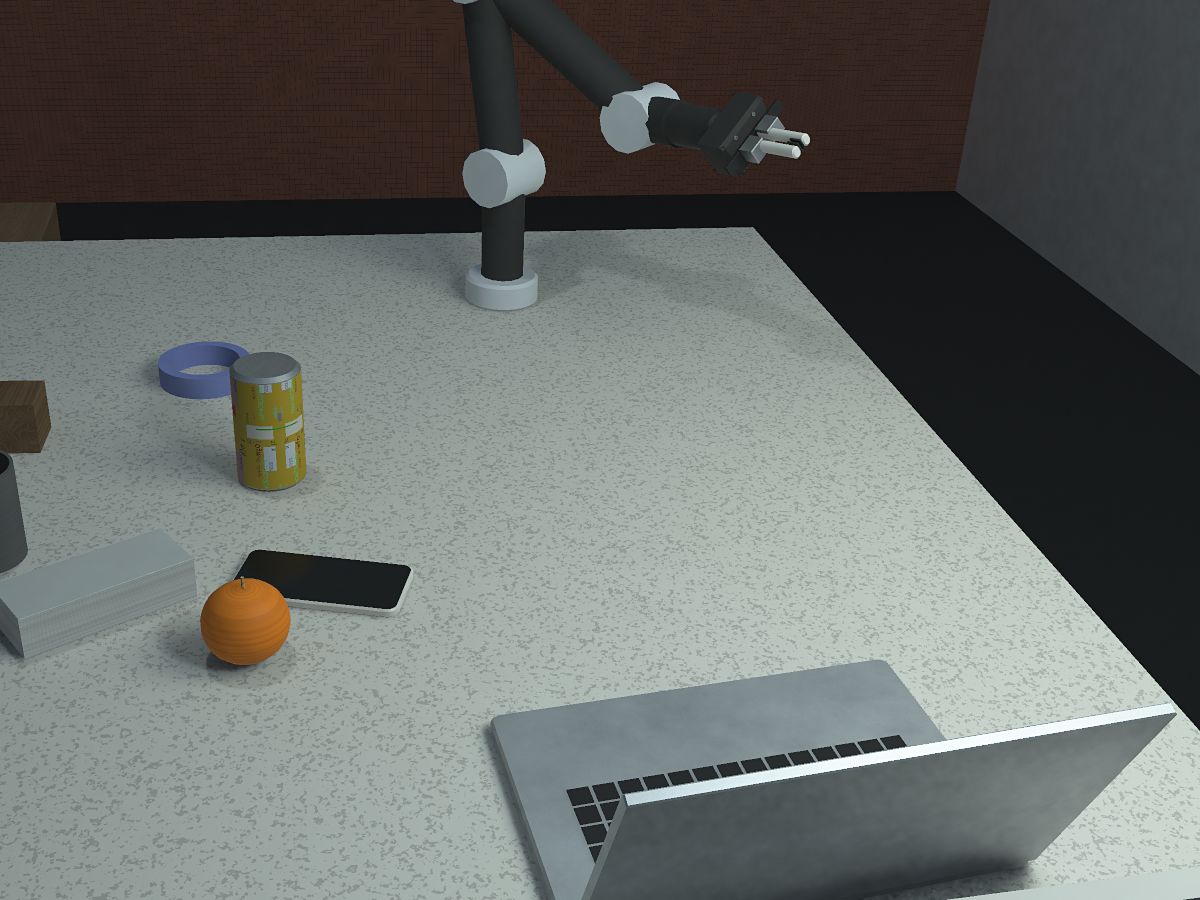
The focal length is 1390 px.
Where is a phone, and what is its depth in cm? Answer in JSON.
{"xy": [331, 582], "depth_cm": 120.2}
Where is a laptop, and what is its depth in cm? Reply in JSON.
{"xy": [800, 808], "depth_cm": 77.0}
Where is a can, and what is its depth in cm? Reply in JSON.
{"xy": [268, 421], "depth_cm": 130.4}
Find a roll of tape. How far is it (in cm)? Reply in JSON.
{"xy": [198, 358], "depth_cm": 157.4}
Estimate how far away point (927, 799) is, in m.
0.810
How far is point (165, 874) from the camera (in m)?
0.912
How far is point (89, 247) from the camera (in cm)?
187.6
